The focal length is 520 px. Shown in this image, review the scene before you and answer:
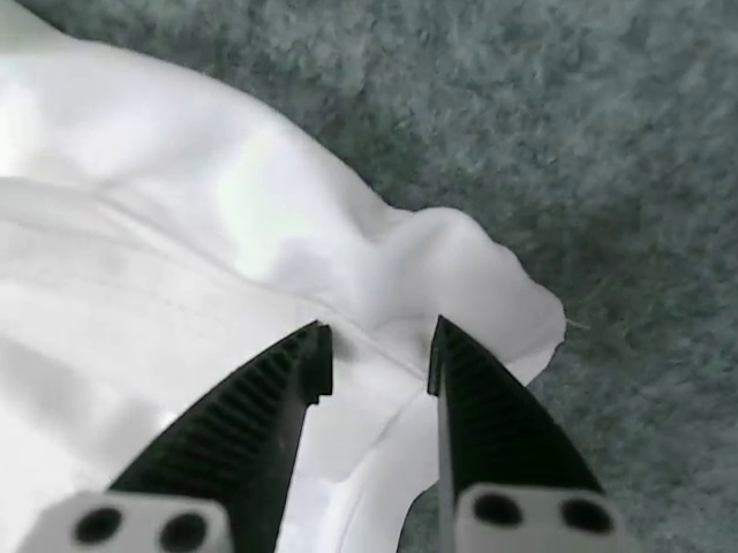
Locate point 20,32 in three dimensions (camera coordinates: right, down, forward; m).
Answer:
(-0.070, -0.049, 0.107)

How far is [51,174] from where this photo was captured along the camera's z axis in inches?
4.61

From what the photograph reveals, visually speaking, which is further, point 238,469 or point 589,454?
point 589,454

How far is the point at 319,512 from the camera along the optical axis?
0.558 ft

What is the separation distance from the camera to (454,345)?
0.380 ft

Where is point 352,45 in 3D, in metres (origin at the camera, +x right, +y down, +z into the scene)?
(-0.002, -0.045, 0.105)

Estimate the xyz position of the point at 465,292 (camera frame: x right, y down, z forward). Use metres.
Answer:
(0.024, 0.005, 0.123)

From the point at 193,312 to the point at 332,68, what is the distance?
68 millimetres

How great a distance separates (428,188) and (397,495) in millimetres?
98

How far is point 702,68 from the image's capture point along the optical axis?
0.333 ft

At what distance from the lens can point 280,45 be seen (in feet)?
0.348

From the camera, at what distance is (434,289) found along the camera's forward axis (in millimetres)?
123

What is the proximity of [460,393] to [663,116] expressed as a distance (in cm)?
7.0

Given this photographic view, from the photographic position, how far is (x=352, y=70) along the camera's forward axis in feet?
0.352

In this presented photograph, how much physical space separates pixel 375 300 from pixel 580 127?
5.8 cm

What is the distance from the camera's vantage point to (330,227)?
11.6 centimetres

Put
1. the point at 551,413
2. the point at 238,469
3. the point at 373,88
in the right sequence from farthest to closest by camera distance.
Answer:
the point at 551,413 > the point at 373,88 > the point at 238,469

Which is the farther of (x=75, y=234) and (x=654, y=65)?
(x=75, y=234)

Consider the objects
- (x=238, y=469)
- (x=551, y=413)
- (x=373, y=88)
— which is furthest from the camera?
(x=551, y=413)

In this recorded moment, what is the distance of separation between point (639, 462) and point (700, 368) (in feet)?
0.123

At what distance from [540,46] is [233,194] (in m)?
0.070

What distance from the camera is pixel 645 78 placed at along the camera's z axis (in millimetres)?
103
